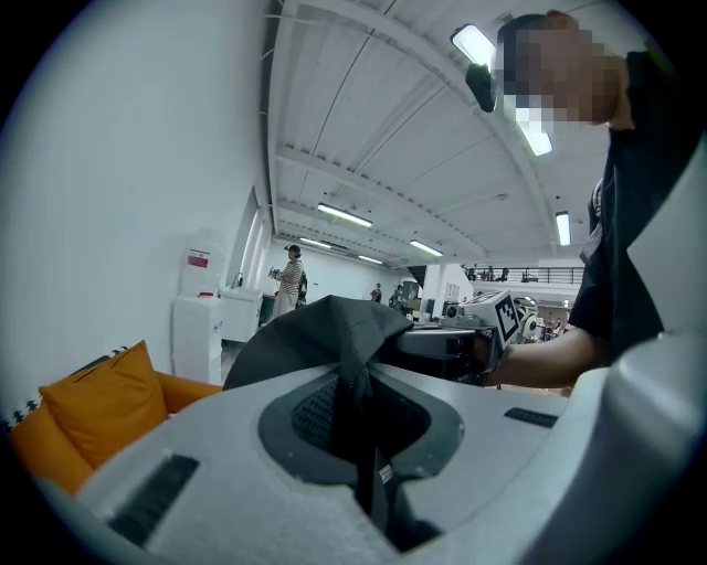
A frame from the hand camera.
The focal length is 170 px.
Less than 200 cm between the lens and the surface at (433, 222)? no
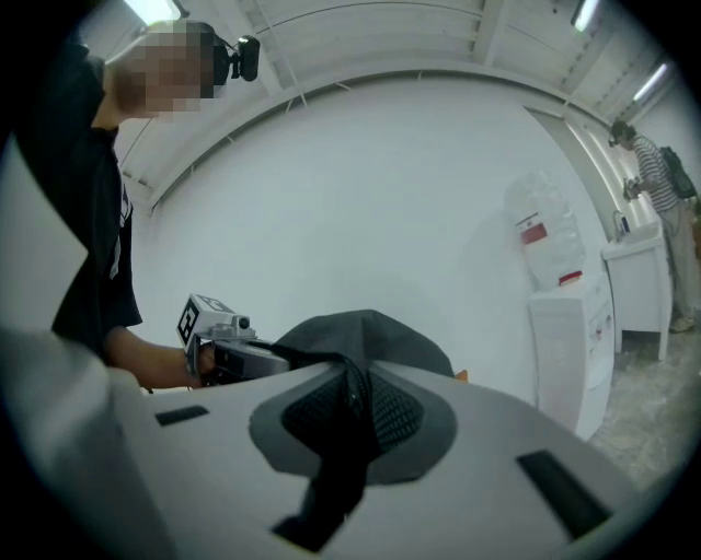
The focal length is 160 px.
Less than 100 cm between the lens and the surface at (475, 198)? yes
